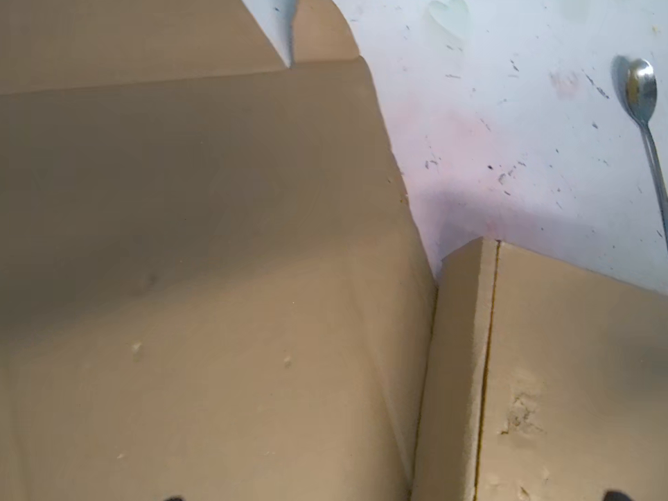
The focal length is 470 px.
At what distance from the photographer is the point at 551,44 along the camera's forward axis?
0.351 m

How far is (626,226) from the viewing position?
32.6 centimetres

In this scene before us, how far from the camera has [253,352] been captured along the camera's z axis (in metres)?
0.244

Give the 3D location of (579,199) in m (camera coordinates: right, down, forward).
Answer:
(0.181, -0.034, 0.321)

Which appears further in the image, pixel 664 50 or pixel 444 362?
pixel 664 50

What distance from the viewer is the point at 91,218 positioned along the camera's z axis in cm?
24.3

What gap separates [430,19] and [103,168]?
0.230 metres

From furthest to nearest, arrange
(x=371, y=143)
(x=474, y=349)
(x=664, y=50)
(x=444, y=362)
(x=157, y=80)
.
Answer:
(x=664, y=50)
(x=371, y=143)
(x=157, y=80)
(x=444, y=362)
(x=474, y=349)

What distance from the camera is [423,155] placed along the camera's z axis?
11.73 inches

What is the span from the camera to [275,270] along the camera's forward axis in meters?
0.257

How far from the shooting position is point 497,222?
300mm

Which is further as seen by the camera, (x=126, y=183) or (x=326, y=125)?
(x=326, y=125)

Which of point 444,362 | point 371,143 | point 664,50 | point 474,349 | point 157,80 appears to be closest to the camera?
point 474,349

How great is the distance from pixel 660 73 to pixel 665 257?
161 mm

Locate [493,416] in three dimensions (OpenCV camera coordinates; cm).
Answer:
(7.5, 7.3, 21.0)

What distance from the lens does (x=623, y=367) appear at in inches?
9.19

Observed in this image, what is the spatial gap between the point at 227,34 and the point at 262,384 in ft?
0.604

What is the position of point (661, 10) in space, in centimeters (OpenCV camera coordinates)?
(30.5, -20.8, 39.6)

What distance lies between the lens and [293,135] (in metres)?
0.278

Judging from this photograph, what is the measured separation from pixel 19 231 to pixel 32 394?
7.0 cm

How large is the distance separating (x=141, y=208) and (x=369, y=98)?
14.6 cm

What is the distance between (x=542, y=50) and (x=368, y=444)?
0.299m

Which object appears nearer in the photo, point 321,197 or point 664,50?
point 321,197
